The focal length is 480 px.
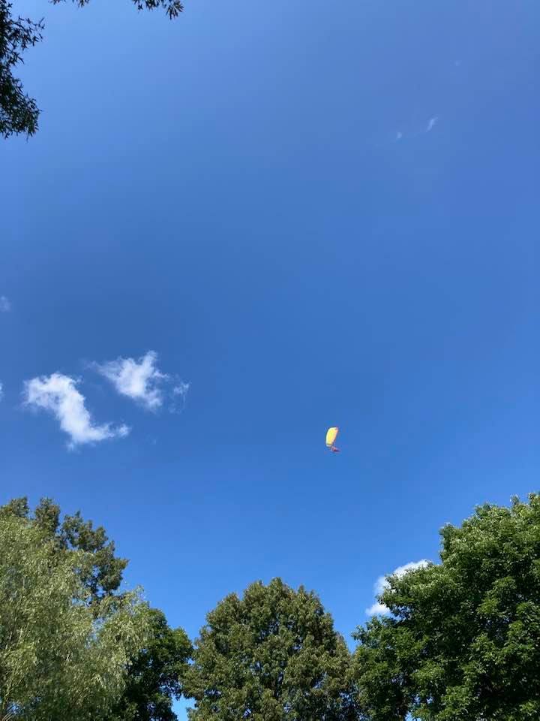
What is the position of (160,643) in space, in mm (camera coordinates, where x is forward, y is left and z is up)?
(37188, 8582, -22054)

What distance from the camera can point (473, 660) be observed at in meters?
17.6

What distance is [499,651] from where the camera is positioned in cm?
1672

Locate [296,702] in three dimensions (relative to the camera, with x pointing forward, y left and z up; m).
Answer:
(30.03, -1.68, -21.55)

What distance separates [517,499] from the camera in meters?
23.9

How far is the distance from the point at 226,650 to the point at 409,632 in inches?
646

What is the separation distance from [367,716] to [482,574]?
18.3 metres

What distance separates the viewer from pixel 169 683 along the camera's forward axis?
3666cm

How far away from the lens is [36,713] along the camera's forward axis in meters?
18.3

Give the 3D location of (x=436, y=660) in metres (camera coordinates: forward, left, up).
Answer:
(20.00, -6.98, -12.59)

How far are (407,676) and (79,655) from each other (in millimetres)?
15154

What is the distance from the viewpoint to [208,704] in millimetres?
30672

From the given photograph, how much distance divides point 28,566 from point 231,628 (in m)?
18.2

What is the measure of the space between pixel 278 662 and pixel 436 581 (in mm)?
16815

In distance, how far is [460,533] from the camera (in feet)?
75.5

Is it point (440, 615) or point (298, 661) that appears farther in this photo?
point (298, 661)

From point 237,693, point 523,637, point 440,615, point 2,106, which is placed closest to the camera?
point 2,106

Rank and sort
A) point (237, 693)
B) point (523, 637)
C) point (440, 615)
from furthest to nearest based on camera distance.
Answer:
point (237, 693)
point (440, 615)
point (523, 637)

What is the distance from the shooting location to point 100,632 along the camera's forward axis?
2116cm

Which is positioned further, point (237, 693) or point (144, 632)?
point (237, 693)

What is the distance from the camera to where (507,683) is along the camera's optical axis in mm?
16938

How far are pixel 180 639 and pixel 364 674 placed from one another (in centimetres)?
1992

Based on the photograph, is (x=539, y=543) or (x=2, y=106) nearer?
(x=2, y=106)
